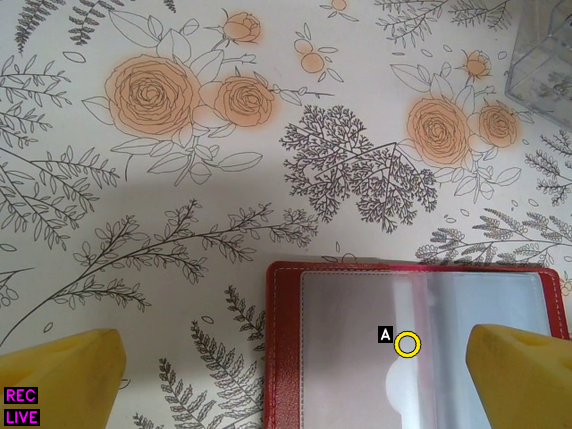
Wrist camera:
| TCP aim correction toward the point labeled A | Right 5.2 centimeters, then down 5.1 centimeters |
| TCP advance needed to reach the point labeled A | 4.8 centimeters |
